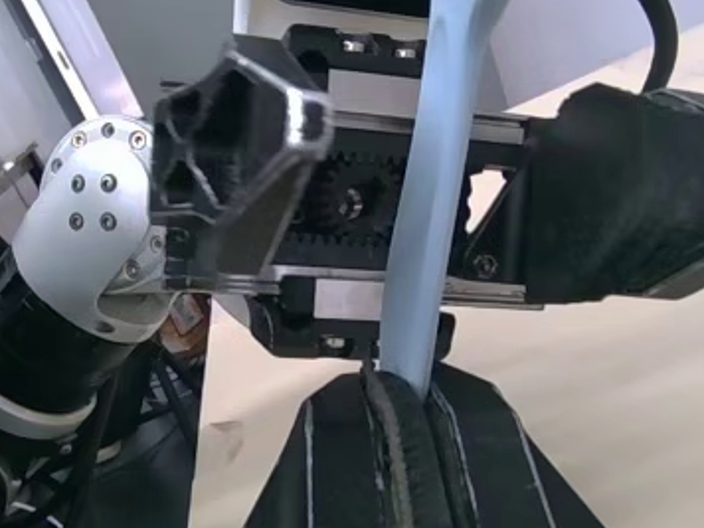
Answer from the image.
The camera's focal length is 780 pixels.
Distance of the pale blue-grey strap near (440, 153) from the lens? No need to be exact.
8cm
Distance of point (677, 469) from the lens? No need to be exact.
26cm
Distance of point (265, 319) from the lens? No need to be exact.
13cm
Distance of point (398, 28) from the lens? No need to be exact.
15cm
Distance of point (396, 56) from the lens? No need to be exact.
15cm
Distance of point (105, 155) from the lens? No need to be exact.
24cm
